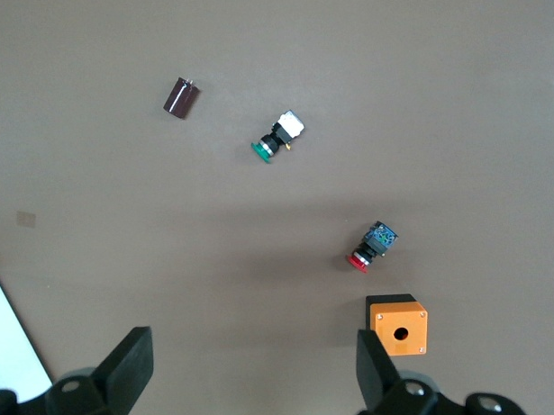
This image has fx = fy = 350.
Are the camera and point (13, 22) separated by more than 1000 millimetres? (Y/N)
N.
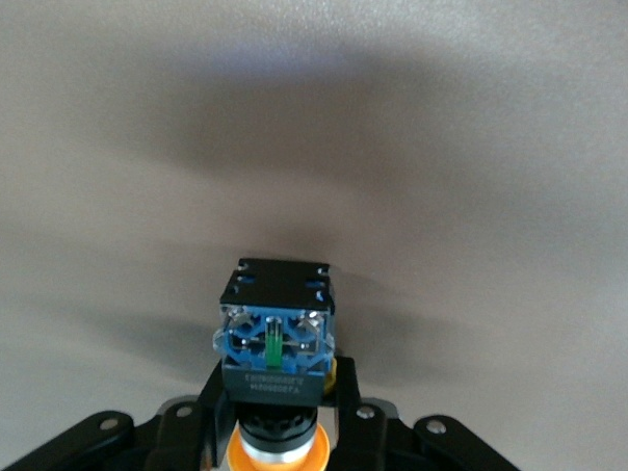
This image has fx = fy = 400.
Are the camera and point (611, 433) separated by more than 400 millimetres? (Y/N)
N.
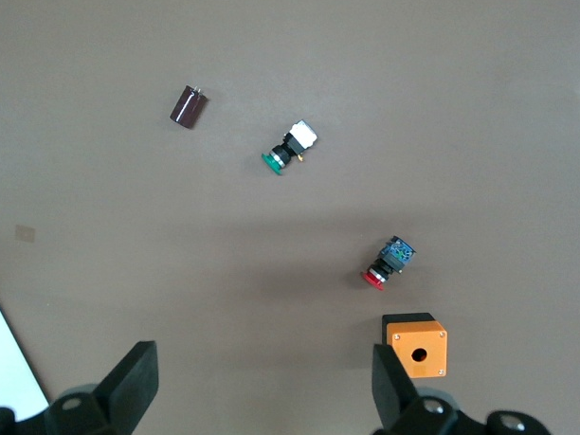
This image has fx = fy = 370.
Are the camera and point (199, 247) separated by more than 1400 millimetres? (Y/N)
N.
